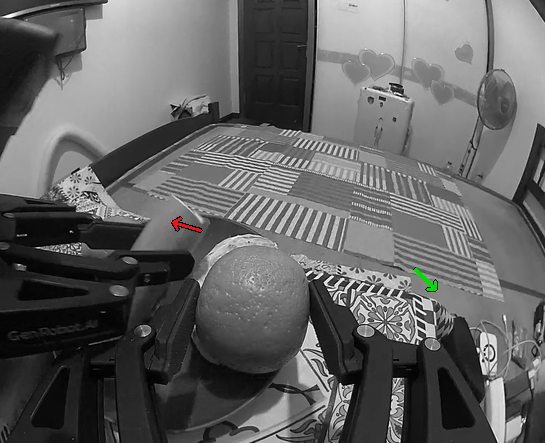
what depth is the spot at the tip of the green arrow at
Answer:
415mm.
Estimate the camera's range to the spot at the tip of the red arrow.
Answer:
133mm.
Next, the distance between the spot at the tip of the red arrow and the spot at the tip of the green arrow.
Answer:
522mm.
